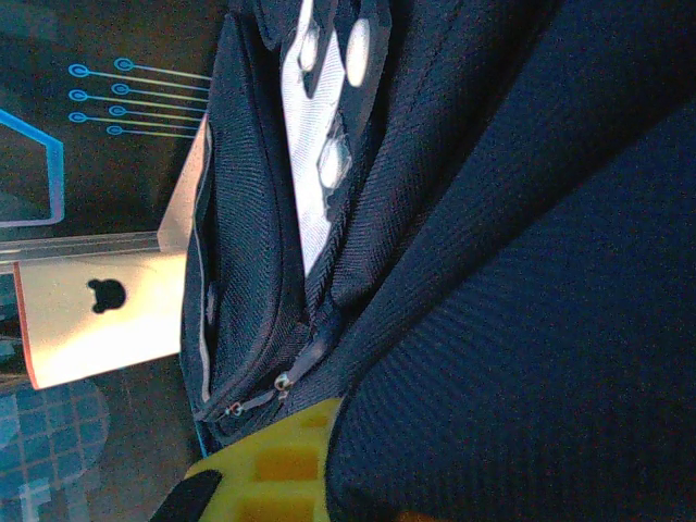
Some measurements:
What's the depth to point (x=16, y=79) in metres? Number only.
0.410

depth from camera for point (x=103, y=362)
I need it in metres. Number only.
0.522

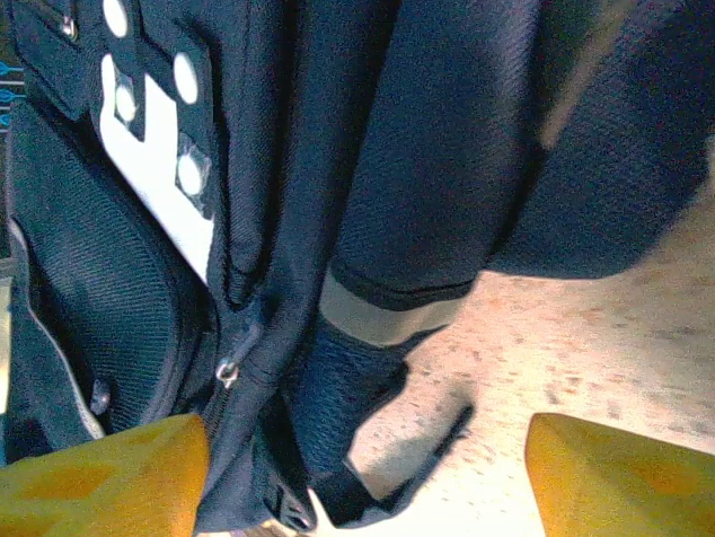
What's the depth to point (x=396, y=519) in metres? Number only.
0.201

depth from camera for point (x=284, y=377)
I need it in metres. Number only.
0.152

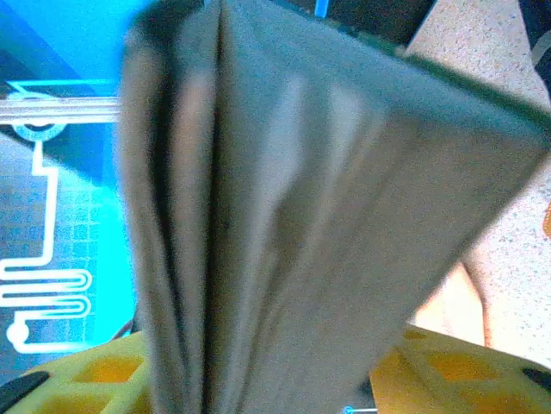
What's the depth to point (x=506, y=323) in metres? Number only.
0.325

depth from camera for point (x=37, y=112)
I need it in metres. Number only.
0.712

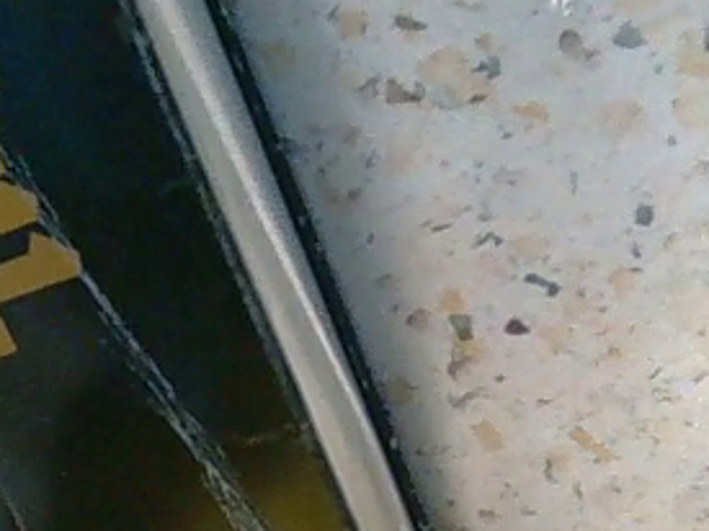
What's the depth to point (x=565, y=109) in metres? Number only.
0.077

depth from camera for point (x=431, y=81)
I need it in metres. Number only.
0.078

